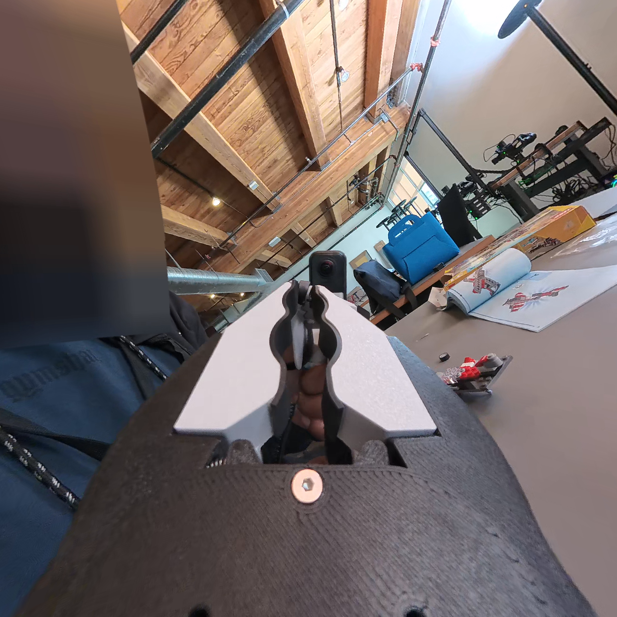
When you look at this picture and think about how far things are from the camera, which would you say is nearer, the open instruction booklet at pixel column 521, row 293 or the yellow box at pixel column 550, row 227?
the open instruction booklet
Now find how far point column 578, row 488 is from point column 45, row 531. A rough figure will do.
32 centimetres
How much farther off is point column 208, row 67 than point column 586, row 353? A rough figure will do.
221 centimetres
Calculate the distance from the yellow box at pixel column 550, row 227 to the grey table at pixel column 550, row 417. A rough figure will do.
47 centimetres
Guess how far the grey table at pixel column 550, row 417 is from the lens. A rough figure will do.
20 centimetres
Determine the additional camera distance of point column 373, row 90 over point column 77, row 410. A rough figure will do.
380 centimetres
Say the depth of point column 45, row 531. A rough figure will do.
16 centimetres
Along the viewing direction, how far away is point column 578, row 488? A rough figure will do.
15 centimetres
